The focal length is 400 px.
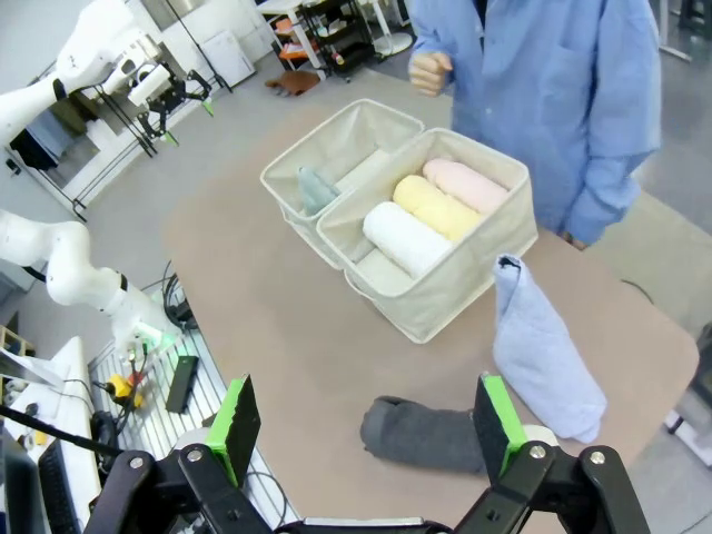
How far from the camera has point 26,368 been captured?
2.436 ft

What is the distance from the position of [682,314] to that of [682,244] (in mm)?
352

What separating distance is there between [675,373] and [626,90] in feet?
1.372

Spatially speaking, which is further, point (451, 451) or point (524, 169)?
point (524, 169)

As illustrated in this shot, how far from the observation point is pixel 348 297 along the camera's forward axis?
707mm

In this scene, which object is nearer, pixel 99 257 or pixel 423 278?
pixel 423 278

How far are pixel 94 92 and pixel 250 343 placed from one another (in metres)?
3.899

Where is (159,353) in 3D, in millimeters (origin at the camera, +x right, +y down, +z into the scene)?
(-537, 208, 996)

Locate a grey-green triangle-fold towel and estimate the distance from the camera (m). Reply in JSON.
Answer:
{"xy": [314, 187], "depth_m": 0.685}

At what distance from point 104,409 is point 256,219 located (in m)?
0.719

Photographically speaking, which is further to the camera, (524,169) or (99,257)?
(99,257)

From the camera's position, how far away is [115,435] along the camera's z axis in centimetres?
86.8

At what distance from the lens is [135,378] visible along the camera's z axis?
0.927 meters

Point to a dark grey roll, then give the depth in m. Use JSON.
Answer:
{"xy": [428, 436], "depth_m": 0.458}

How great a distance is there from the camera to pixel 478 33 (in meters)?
0.579

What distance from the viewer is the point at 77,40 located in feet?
1.651

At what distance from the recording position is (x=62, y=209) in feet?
11.292

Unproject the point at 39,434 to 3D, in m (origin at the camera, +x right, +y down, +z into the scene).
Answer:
(-1.025, 0.509, 0.937)

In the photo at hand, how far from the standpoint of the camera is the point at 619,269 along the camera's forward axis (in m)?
1.449
